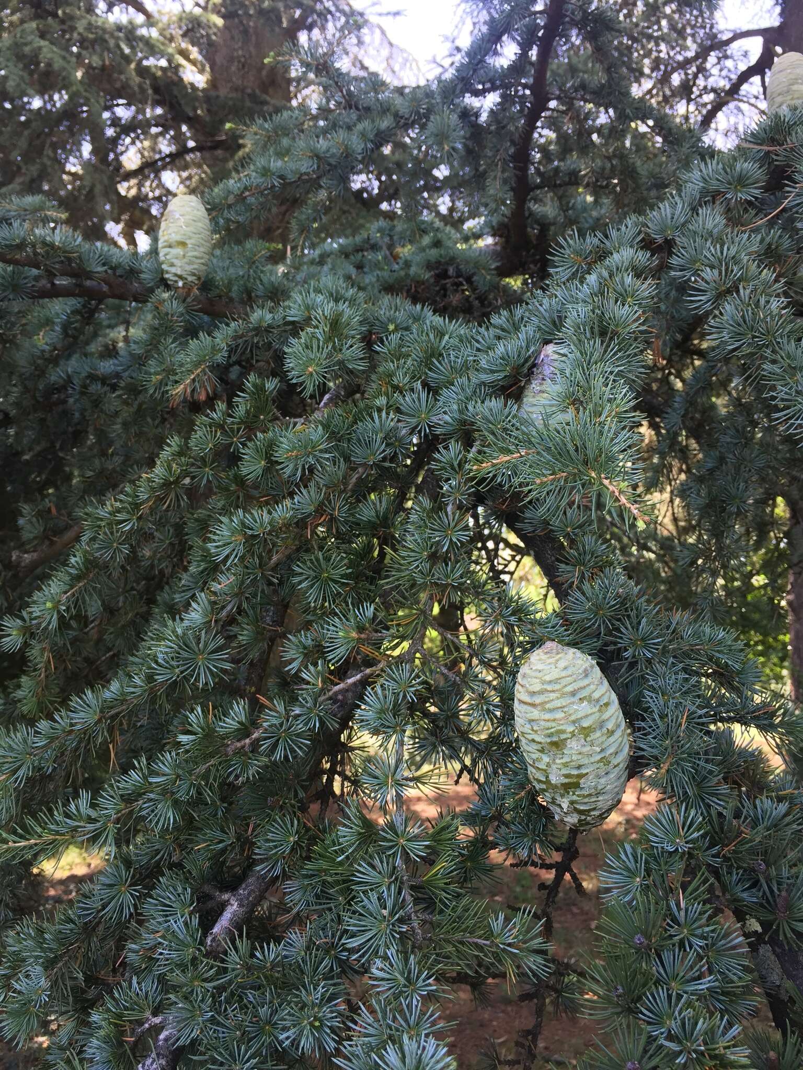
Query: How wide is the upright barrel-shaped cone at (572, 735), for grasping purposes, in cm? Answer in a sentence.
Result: The upright barrel-shaped cone at (572, 735) is approximately 4.9 cm in width.
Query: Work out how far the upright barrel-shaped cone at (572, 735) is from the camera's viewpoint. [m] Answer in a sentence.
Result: Relative to the camera, the upright barrel-shaped cone at (572, 735) sits at a depth of 0.404 m.
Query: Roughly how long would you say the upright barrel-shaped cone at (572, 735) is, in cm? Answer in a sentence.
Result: The longest measurement of the upright barrel-shaped cone at (572, 735) is around 8.8 cm.
